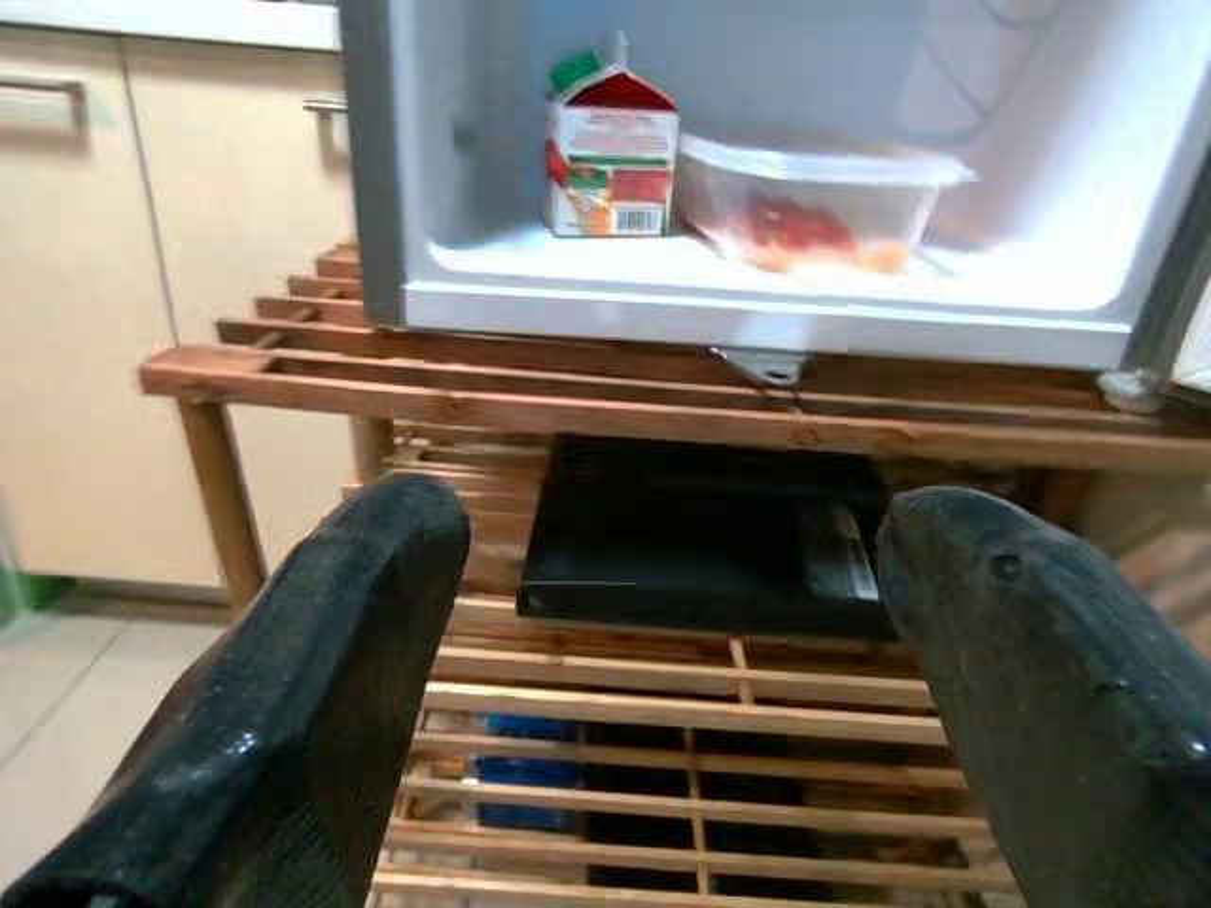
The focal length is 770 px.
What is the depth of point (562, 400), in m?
0.347
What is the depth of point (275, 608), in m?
0.065
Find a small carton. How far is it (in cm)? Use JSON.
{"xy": [614, 161], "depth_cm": 43.9}
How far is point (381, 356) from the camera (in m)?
0.414
